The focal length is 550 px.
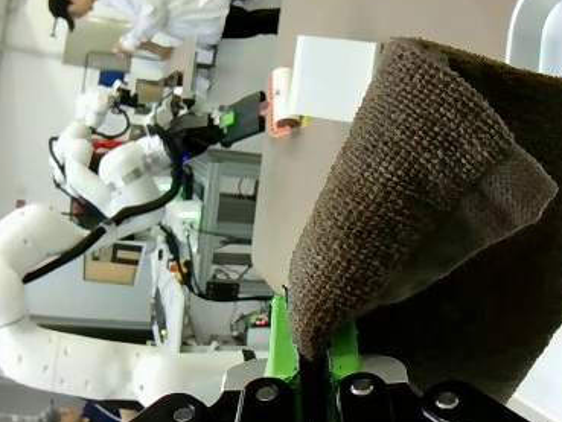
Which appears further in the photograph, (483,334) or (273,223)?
(273,223)

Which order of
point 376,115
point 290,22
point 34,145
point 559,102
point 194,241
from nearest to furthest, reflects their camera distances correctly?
point 376,115 → point 559,102 → point 290,22 → point 194,241 → point 34,145

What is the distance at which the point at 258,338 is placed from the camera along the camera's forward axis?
251.4 cm

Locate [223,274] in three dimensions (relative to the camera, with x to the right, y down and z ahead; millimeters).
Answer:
(-264, 294, 2535)

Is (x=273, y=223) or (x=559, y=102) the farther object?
(x=273, y=223)

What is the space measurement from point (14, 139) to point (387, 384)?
600.5 centimetres

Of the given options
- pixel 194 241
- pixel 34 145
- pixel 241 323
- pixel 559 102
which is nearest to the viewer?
pixel 559 102

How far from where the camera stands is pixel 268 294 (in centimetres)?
251.5

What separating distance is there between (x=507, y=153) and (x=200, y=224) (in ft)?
7.486

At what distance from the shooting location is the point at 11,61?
5261 millimetres

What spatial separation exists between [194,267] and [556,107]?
91.69 inches

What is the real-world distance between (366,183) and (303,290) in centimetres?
2.8

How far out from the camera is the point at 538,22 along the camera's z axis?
405 mm

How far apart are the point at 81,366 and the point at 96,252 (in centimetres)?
227.8

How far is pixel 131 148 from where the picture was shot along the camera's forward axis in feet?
3.666

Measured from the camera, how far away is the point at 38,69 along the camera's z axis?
5.392 metres

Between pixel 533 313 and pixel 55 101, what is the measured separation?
6010 mm

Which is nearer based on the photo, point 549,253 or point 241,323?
point 549,253

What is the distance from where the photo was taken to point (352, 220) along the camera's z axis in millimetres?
118

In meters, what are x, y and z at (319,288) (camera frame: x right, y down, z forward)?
(0.008, 0.017, 0.122)

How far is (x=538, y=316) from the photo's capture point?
0.508ft

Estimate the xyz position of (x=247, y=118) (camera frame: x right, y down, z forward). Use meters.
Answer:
(-0.063, -0.172, 1.027)

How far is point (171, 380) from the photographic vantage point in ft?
2.857
